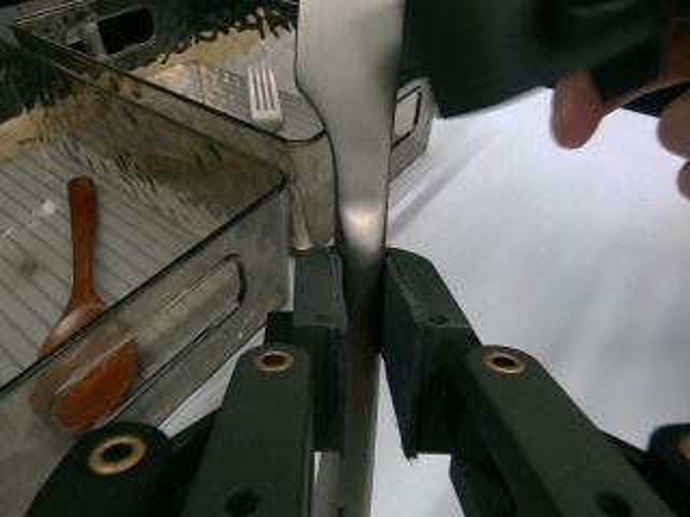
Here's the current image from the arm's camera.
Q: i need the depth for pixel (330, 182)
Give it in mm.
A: ~248 mm
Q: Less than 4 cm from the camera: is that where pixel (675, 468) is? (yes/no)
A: no
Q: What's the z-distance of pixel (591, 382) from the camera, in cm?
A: ~22.0 cm
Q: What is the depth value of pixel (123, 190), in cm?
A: ~29.7 cm
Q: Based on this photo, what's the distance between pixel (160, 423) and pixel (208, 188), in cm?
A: ~11.5 cm
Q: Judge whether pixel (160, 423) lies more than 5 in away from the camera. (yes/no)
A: yes
